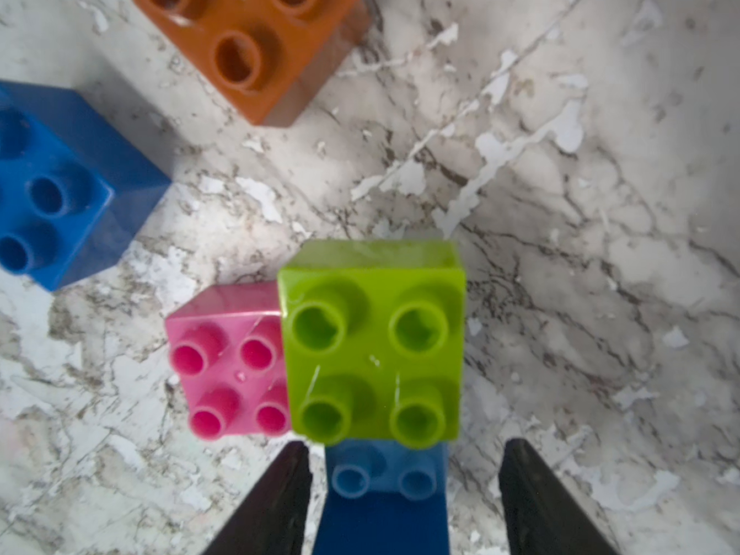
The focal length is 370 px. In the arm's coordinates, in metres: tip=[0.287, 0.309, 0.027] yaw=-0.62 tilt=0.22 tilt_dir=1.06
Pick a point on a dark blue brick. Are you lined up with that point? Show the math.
Dark blue brick: at (46, 181)
Where the gripper would land: (398, 466)
Gap right in the image ≈ -0.073 m
Gap up in the image ≈ 0.067 m
Image right, in the arm's axes = (cos(yaw), sin(yaw)) = (cos(-0.62), sin(-0.62)) = (0.814, -0.581)
Image up, in the arm's axes = (-sin(yaw), cos(yaw)) = (0.581, 0.814)
Move = gap right × image right + gap up × image up = -0.073 × (0.814, -0.581) + 0.067 × (0.581, 0.814) = (-0.020, 0.097) m
New position = tip + move = (0.287, 0.309) + (-0.020, 0.097) = (0.267, 0.406) m
Distance to move = √((-0.020)² + 0.097²) = 0.099 m
Lined up (within 0.02 m)? 0.099 ≥ 0.02, so no
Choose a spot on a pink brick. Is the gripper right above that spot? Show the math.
Pink brick: at (226, 342)
Where the gripper would land: (398, 466)
Gap right in the image ≈ -0.040 m
Gap up in the image ≈ 0.033 m
Image right, in the arm's axes = (cos(yaw), sin(yaw)) = (cos(-0.62), sin(-0.62)) = (0.814, -0.581)
Image up, in the arm's axes = (-sin(yaw), cos(yaw)) = (0.581, 0.814)
Move = gap right × image right + gap up × image up = -0.040 × (0.814, -0.581) + 0.033 × (0.581, 0.814) = (-0.013, 0.050) m
New position = tip + move = (0.287, 0.309) + (-0.013, 0.050) = (0.274, 0.359) m
Distance to move = √((-0.013)² + 0.050²) = 0.052 m
Lined up (within 0.02 m)? 0.052 ≥ 0.02, so no
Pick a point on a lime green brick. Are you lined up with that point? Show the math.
Lime green brick: at (369, 298)
Where the gripper would land: (398, 466)
Gap right in the image ≈ -0.004 m
Gap up in the image ≈ 0.049 m
Image right, in the arm's axes = (cos(yaw), sin(yaw)) = (cos(-0.62), sin(-0.62)) = (0.814, -0.581)
Image up, in the arm's axes = (-sin(yaw), cos(yaw)) = (0.581, 0.814)
Move = gap right × image right + gap up × image up = -0.004 × (0.814, -0.581) + 0.049 × (0.581, 0.814) = (0.025, 0.042) m
New position = tip + move = (0.287, 0.309) + (0.025, 0.042) = (0.312, 0.351) m
Distance to move = √(0.025² + 0.042²) = 0.049 m
Lined up (within 0.02 m)? 0.049 ≥ 0.02, so no
